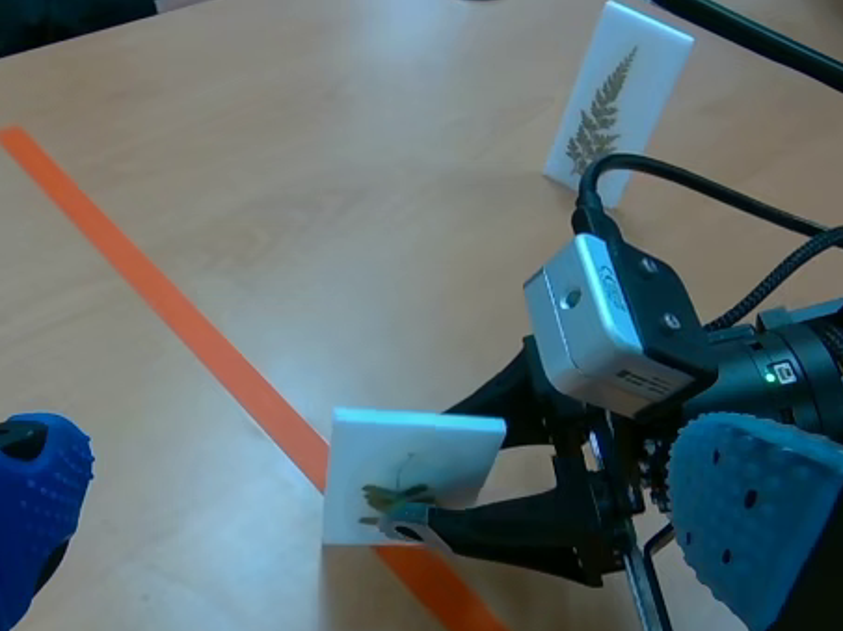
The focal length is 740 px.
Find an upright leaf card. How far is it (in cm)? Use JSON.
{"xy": [412, 473], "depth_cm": 27.4}
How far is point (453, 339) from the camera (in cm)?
40.6
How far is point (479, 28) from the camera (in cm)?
63.1
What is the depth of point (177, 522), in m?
0.327
